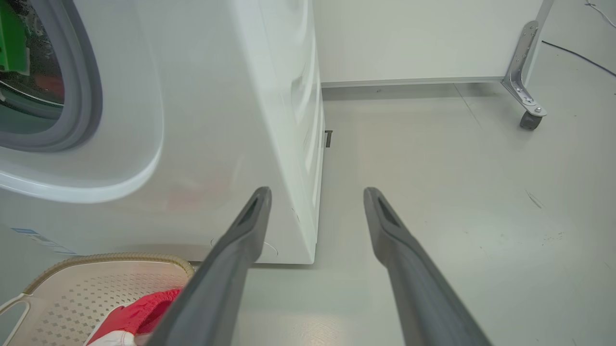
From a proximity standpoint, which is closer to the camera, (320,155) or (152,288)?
(152,288)

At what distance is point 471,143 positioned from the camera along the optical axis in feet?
1.914

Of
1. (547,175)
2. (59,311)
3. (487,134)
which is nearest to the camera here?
(59,311)

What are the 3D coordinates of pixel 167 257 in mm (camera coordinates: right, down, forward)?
(-185, 116, 312)

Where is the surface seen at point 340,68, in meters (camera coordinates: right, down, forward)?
(0.101, -0.306, 0.700)

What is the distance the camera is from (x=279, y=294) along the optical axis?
15.29 inches

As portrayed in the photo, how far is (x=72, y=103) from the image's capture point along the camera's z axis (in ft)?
0.675

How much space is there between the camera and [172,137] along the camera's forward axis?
8.15 inches

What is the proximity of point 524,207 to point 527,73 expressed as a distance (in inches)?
19.10

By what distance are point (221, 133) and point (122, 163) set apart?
0.153m

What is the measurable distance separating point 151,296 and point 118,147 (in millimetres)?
224

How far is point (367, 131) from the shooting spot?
0.665m

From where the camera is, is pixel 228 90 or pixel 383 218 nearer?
pixel 383 218

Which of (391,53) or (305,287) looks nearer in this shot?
(305,287)

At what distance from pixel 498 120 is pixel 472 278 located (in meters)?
0.484

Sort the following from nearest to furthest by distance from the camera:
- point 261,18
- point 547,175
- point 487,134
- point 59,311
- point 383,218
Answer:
point 383,218
point 261,18
point 59,311
point 547,175
point 487,134

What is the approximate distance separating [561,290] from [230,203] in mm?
503

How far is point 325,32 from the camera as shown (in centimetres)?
63.0

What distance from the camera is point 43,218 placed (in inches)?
13.87

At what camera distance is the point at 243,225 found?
7.8cm

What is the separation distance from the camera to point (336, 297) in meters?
0.375

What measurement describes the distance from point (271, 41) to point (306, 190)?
0.651ft

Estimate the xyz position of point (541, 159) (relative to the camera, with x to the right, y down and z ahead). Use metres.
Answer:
(0.538, -0.028, 0.520)
